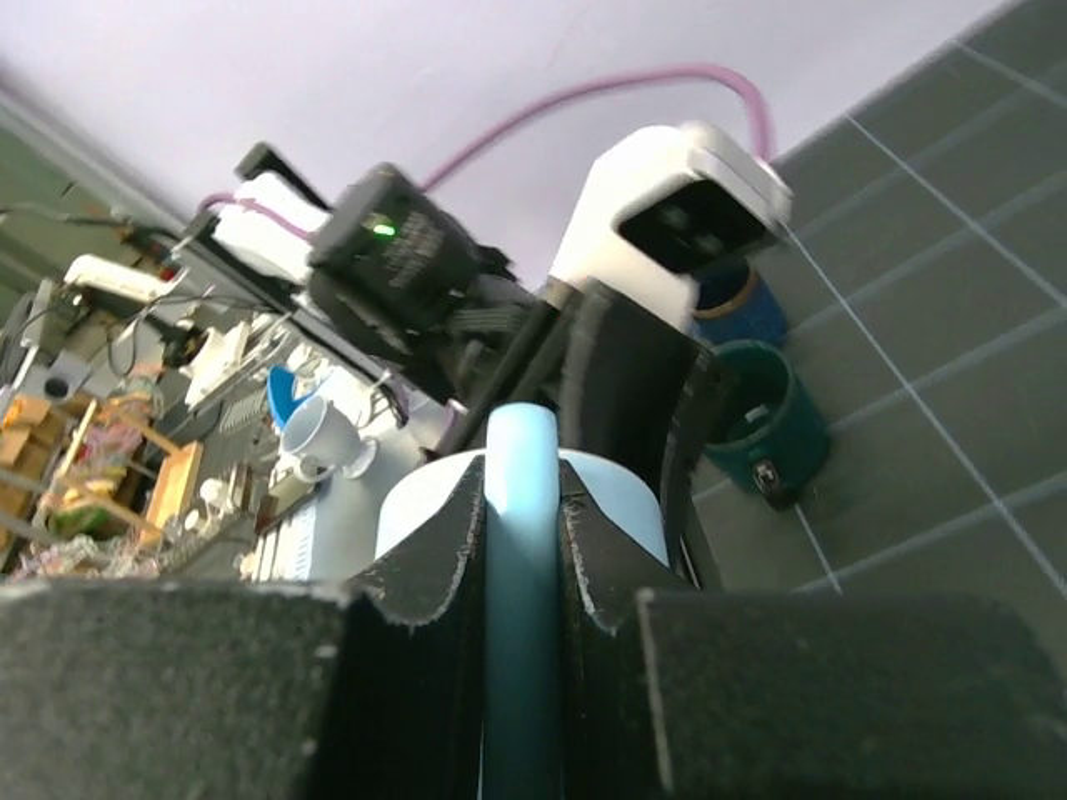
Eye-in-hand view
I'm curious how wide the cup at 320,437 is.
11.6 cm
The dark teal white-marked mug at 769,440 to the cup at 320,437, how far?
55.6 cm
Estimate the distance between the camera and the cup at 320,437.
79.8 cm
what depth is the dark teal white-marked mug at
43.3 cm
